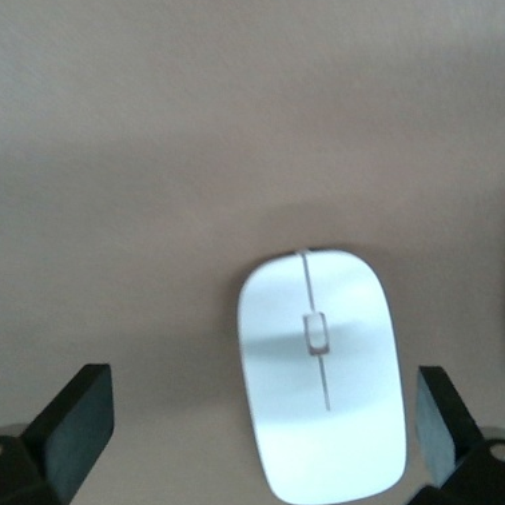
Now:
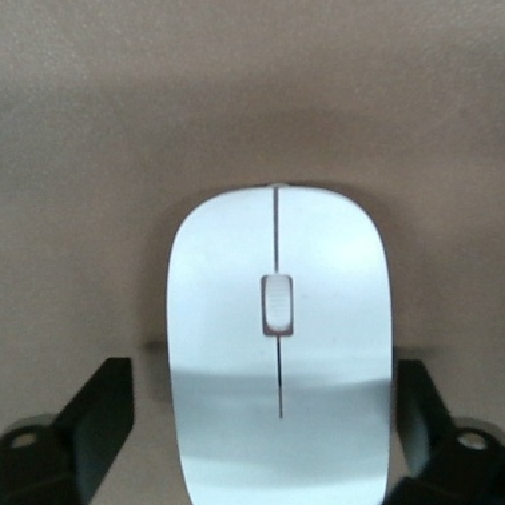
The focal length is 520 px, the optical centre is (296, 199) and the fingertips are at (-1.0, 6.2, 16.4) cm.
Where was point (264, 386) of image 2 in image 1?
[314, 389]
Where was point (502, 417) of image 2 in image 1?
[474, 396]
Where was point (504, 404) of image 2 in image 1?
[473, 385]
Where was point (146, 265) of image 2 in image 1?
[214, 308]
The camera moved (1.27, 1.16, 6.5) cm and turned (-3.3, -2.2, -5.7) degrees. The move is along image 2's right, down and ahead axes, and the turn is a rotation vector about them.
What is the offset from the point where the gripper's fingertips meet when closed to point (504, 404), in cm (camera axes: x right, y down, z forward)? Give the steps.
In image 1: (473, 385)
Lens distortion: small
Without the rotation = (473, 385) rotated by (3.3, 2.2, 5.7) degrees = (474, 371)
Disparity in y = 371 − 404 = -33 px
Pixels from centre = 371 − 199 = 172 px
Depth = (focal length × move down − pixels from centre × move ahead) / disparity = (520 × 1.16 − 172 × 6.5) / (-33) = (603.2 − 1118) / (-33) = -514.8 / (-33) = 15.6 cm
Right of the camera = (x − centre x) × depth / focal length = (504 − 296) × 15.6 / 520 = 6.2 cm
Down from the camera = (y − centre y) × depth / focal length = (404 − 199) × 15.6 / 520 = 6.2 cm
Offset = (right, down, depth) − fingertips = (6.2, 6.2, 15.6) − (-1.0, 6.2, 16.4) = (7.2, 0.0, -0.8) cm
Between the fingers? no
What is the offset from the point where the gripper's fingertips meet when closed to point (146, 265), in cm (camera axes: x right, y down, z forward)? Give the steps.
In image 1: (214, 308)
Lens distortion: small
Without the rotation = (214, 308) rotated by (3.3, 2.2, 5.7) degrees = (226, 269)
Disparity in x = 226 − 146 = 80 px
Pixels from centre = 226 − 296 = -70 px
Depth = (focal length × move right − pixels from centre × move ahead) / disparity = (520 × 1.27 − (-70) × 6.5) / 80 = (660.4 − (-455)) / 80 = 1115.4 / 80 = 13.9 cm
Right of the camera = (x − centre x) × depth / focal length = (146 − 296) × 13.9 / 520 = -4.0 cm
Down from the camera = (y − centre y) × depth / focal length = (265 − 199) × 13.9 / 520 = 1.8 cm
Offset = (right, down, depth) − fingertips = (-4.0, 1.8, 13.9) − (-1.0, 6.2, 16.4) = (-3.0, -4.4, -2.5) cm
Between the fingers? no
